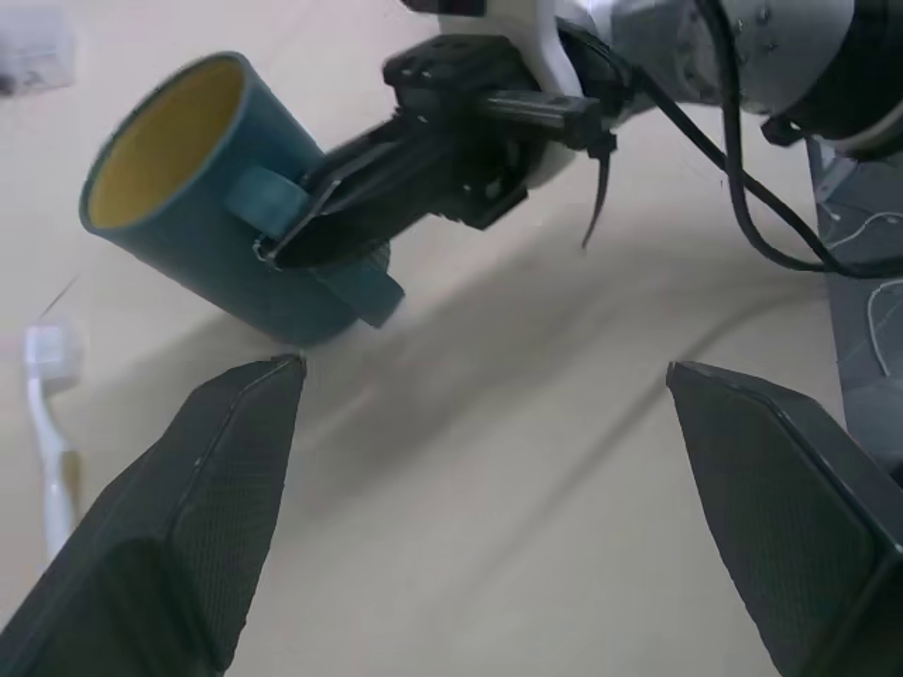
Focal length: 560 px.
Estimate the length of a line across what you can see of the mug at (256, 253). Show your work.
Physical size ≈ 12.2 cm
Opposite edges: (136, 108), (328, 339)
Size in pixels = √((328 - 136)² + (339 - 108)²) = 300 px
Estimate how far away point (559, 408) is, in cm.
24.8
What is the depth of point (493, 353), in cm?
26.7
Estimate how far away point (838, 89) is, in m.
0.22
